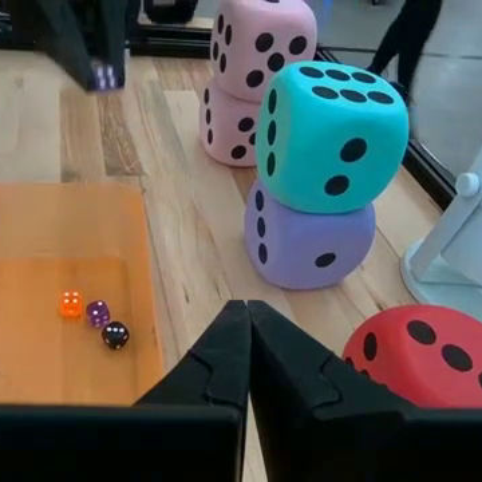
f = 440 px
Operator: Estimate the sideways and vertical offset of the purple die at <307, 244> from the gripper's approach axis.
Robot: Aligning the claw with the purple die at <307, 244> in the tool frame takes 6.4 cm to the right and 5.9 cm down.
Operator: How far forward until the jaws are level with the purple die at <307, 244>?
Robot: It's 20.8 cm.
